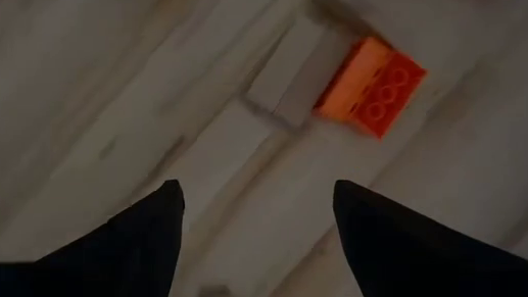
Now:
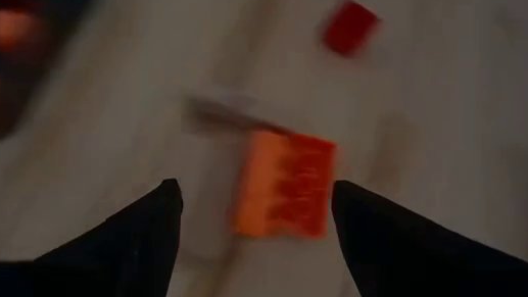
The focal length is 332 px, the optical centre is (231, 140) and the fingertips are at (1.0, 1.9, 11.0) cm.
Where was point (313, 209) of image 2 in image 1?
[384, 116]
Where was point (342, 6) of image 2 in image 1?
out of view
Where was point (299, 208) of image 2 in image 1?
[374, 111]
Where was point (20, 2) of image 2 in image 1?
out of view
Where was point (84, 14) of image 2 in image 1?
out of view
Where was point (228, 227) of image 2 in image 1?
[313, 106]
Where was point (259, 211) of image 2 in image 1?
[344, 103]
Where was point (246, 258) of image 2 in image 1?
[314, 135]
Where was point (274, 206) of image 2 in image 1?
[355, 103]
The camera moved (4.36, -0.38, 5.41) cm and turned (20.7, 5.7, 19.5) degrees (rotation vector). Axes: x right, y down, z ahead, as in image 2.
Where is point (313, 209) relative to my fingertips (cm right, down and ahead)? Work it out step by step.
In image 1: (384, 116)
Lens distortion: small
Without the rotation = (384, 116) rotated by (-20.7, -5.7, -19.5) degrees = (351, 191)
Disparity in x = 351 - 313 = 38 px
Pixels from centre = 351 - 231 = 120 px
Depth = (focal length · move right - pixels from centre · move ahead) / disparity = (332 · 4.36 - 120 · 5.41) / 38 = (1447.52 - 649.2) / 38 = 798.32 / 38 = 21.0 cm
Right of the camera = (x - centre x) · depth / focal length = (313 - 231) · 21.0 / 332 = 5.2 cm
Down from the camera = (y - centre y) · depth / focal length = (209 - 140) · 21.0 / 332 = 4.4 cm
From the fingertips = (right, down, depth) - fingertips = (5.2, 4.4, 21.0) - (1.0, 1.9, 11.0) = (4.2, 2.5, 10.0) cm
Would the fingertips close on that exact spot? no
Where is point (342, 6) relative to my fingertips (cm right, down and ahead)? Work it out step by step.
In image 1: out of view, so can't triangulate
Estimated depth ≈ 25.5 cm
Right of the camera = (x - centre x) · depth / focal length = (342 - 231) · 25.5 / 332 = 8.5 cm
Down from the camera = (y - centre y) · depth / focal length = (6 - 140) · 25.5 / 332 = -10.3 cm
From the fingertips = (right, down, depth) - fingertips = (8.5, -10.3, 25.5) - (1.0, 1.9, 11.0) = (7.5, -12.2, 14.5) cm
Would the fingertips close on that exact spot? no
